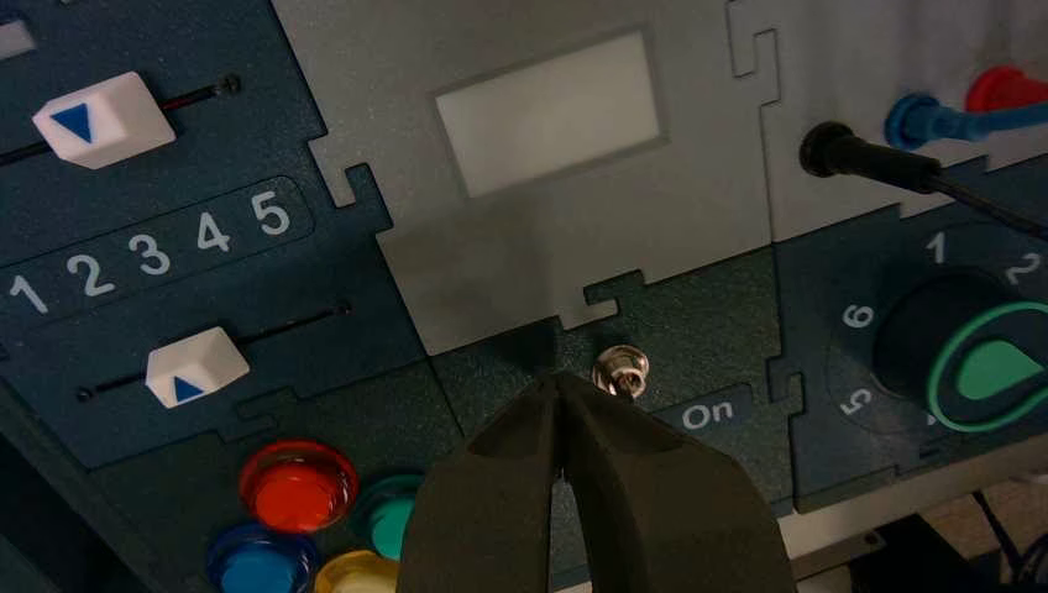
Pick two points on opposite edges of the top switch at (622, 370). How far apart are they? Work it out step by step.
True size ≈ 1.5 cm
Endpoints: (595, 363), (646, 376)
Size in the image = sqrt((646 - 595)^2 + (376 - 363)^2) = 53 px
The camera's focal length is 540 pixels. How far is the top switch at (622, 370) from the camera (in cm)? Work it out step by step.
Depth = focal length * true size / size in the image = 540 * 1.5 / 53 = 15.3 cm
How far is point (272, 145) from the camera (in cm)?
11.9
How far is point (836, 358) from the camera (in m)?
0.164
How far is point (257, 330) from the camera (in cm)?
13.6
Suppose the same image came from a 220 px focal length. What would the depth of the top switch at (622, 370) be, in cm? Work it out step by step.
Depth = focal length * true size / size in the image = 220 * 1.5 / 53 = 6.2 cm
